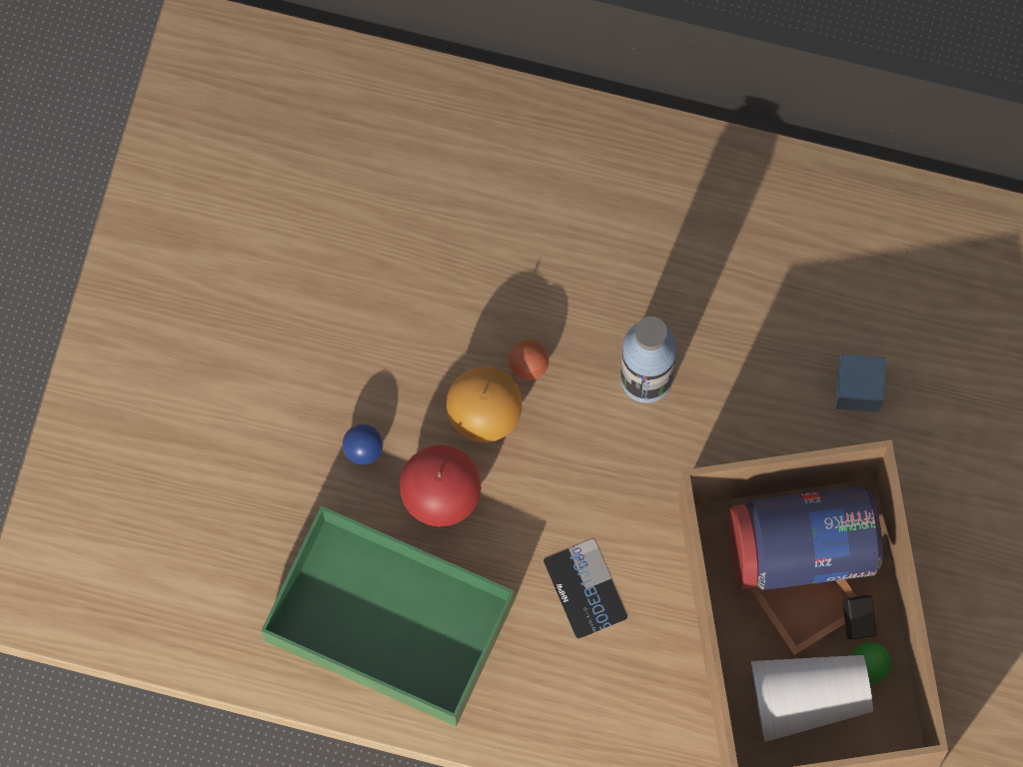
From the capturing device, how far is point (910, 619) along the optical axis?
11.820 feet

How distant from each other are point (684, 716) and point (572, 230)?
501 mm

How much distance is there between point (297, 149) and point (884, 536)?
2.297 ft

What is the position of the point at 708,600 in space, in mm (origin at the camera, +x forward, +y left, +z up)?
(3558, -184, -203)

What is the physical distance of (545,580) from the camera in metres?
3.687

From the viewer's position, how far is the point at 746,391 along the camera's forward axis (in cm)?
373.8

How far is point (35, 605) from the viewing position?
12.086 ft

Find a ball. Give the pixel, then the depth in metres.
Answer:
(528, 360), 3.707 metres

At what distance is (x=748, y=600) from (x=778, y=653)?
0.059 metres

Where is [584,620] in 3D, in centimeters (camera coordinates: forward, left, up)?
(367.5, -7.1, -22.8)

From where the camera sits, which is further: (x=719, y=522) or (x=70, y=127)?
(x=70, y=127)

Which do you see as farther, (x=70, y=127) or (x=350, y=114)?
(x=70, y=127)

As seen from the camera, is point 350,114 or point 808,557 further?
point 350,114

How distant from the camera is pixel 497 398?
366.9 cm

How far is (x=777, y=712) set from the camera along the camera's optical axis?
356.4cm

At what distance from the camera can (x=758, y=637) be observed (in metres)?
3.667

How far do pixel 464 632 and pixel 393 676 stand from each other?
0.080m

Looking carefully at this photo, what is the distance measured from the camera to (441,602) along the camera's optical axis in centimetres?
367.9
